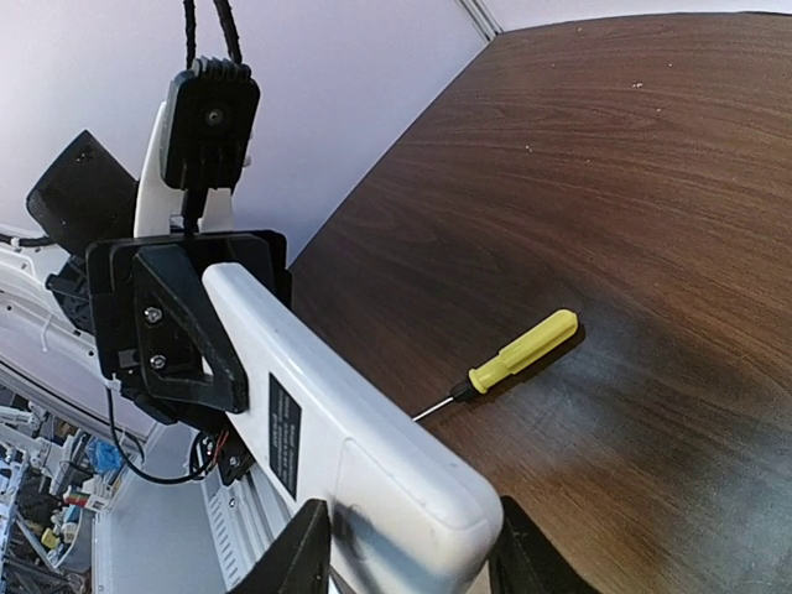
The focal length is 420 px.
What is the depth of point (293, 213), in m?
0.65
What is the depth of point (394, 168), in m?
0.58
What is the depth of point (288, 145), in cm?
61.0
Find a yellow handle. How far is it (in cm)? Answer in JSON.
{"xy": [559, 327], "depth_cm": 25.9}
